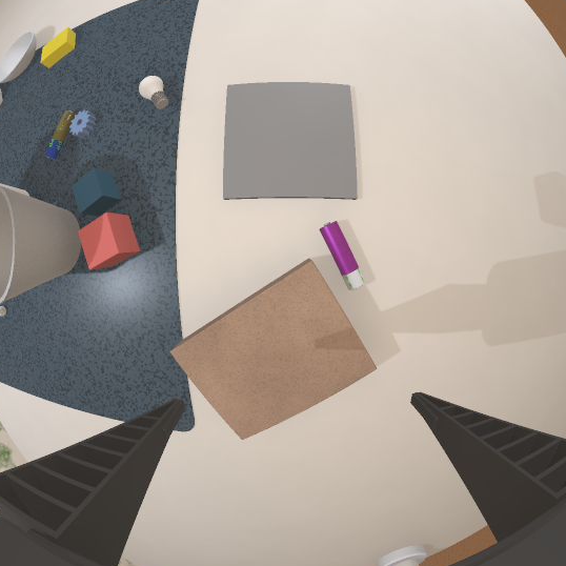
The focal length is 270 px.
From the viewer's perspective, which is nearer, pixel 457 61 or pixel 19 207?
pixel 19 207

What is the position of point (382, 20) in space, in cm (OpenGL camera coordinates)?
(10.0, 26.1, -16.7)

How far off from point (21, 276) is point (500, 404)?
1.534 ft

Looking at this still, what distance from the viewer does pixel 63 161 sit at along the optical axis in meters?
0.19

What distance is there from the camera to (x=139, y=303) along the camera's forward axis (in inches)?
8.16

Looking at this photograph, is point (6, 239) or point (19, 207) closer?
point (19, 207)

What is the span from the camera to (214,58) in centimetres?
17.8

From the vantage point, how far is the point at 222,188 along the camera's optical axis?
195mm

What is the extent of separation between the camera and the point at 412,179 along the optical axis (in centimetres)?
19.2

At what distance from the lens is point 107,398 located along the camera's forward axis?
0.22m

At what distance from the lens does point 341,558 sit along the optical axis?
0.870 feet

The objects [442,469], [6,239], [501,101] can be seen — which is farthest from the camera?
[442,469]

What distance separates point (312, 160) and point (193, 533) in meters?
0.48

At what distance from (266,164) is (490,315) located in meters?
0.24

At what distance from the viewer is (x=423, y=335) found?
0.689 ft

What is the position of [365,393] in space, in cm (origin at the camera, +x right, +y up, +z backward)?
(7.3, -9.7, -21.8)

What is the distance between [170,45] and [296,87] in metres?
0.14
